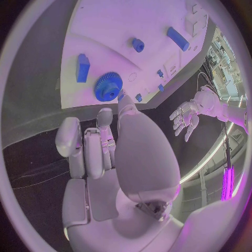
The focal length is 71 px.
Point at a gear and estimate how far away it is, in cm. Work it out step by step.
Pixel: (109, 87)
Endpoints: (98, 100), (117, 73)
Span in pixels = √((117 - 98)² + (100 - 73)²) = 33 px
True span ≈ 5.7 cm
Distance = focal length · true span / span in pixels = 71 · 5.7 / 33 = 12.3 cm
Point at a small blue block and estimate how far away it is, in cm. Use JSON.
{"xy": [82, 67], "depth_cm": 6.1}
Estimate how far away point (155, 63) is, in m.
0.145
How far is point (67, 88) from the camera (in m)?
0.090
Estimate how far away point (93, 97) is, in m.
0.148
